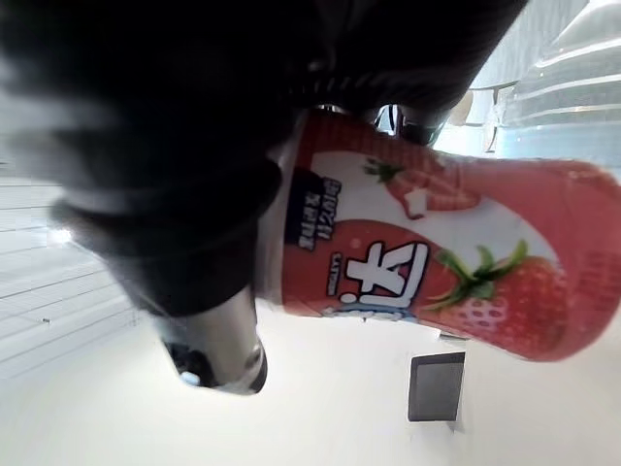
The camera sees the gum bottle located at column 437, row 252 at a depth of 3 inches.
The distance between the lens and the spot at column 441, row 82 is 3 inches.
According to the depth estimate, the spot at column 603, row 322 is 3 inches from the camera.
